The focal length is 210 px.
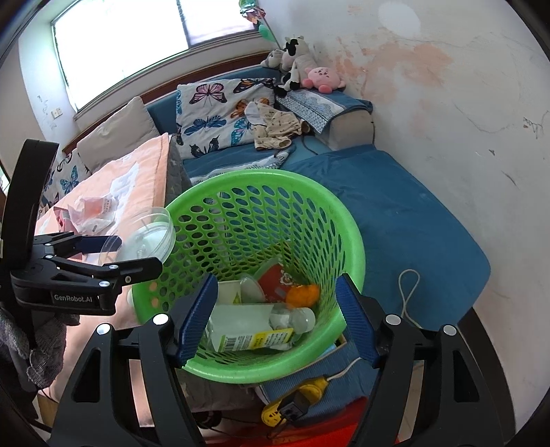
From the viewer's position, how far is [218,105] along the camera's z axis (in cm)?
103.1

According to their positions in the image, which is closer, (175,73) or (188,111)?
(188,111)

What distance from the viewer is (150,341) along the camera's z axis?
0.059 meters

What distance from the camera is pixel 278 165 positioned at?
813mm

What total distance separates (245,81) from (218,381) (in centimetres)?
131.3

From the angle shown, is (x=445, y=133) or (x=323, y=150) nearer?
(x=445, y=133)

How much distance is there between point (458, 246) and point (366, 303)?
0.616 meters

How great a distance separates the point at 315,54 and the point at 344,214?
4.022ft

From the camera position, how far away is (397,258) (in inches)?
18.80

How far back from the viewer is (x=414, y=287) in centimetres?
41.3

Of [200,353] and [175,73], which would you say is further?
[175,73]

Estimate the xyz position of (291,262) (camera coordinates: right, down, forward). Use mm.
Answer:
(33, 78, 417)

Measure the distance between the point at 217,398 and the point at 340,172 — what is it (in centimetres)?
76.3

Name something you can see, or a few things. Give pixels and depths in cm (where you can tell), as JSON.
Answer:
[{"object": "white cord", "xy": [409, 292]}, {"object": "stained wall", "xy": [447, 103]}, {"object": "red packet", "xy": [275, 279], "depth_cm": 37.1}, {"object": "clear bottle", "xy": [261, 330]}, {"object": "yellow plug", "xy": [312, 391], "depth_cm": 31.2}, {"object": "blue sheet", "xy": [396, 224], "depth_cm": 55.0}]

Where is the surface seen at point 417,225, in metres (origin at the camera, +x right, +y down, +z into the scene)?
(0.423, 0.006, 0.530)

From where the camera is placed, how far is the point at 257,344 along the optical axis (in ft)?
0.752

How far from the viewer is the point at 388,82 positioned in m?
0.592

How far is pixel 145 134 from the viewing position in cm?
101.4
